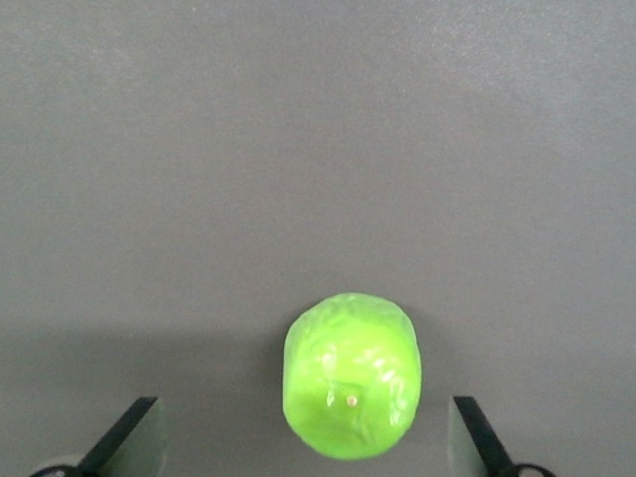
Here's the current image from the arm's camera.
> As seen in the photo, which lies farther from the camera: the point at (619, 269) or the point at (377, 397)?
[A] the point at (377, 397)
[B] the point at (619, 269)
B
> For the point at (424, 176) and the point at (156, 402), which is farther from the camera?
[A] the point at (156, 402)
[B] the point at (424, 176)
B
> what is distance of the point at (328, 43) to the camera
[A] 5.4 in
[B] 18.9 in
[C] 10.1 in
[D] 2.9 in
C
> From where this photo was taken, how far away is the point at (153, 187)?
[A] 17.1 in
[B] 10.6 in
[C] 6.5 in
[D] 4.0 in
B
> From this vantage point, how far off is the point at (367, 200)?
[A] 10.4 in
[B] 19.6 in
A
